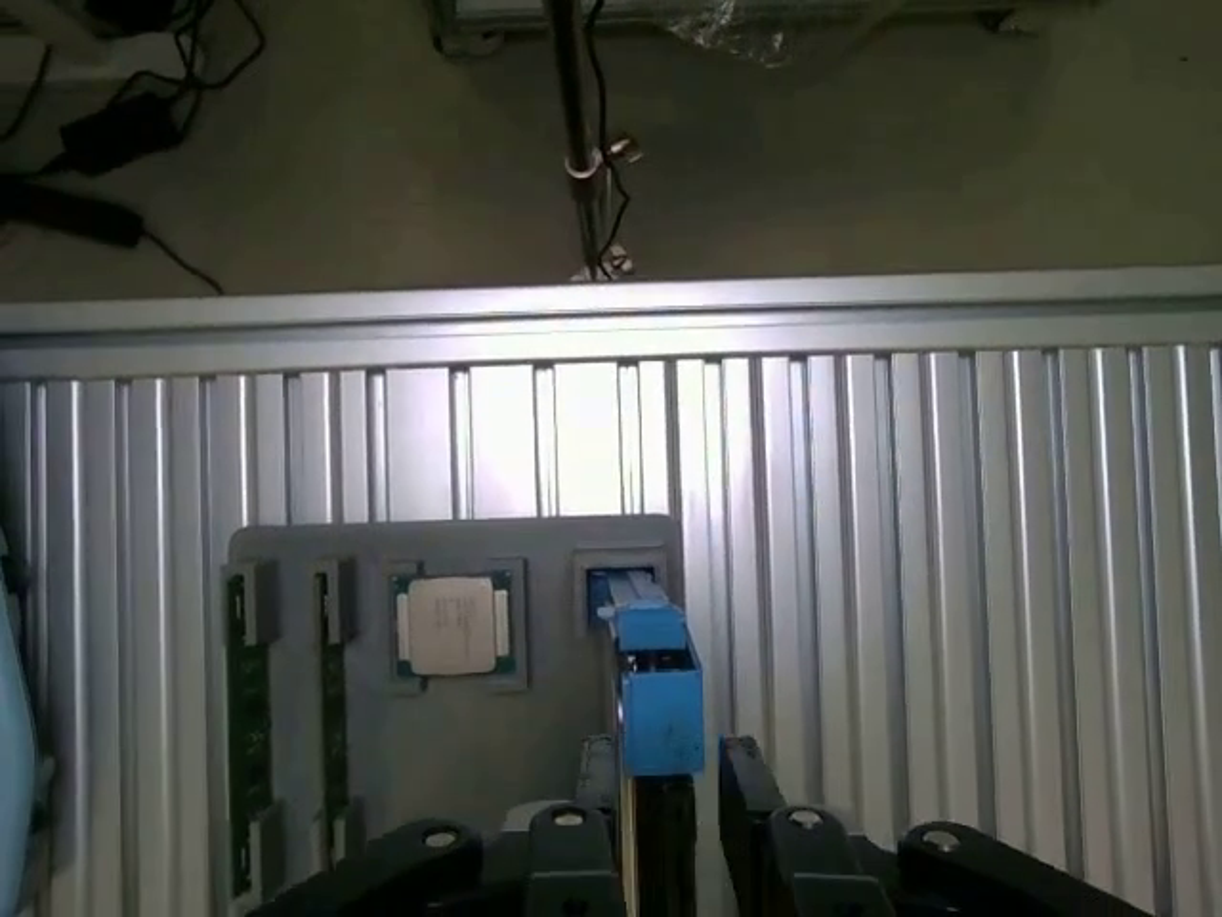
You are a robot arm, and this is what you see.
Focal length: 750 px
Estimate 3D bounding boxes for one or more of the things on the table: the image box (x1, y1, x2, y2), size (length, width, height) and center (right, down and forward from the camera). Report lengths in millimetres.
- gray plastic board: [229, 516, 682, 883]; [193, 150, 16]; [-61, 94, 334] mm

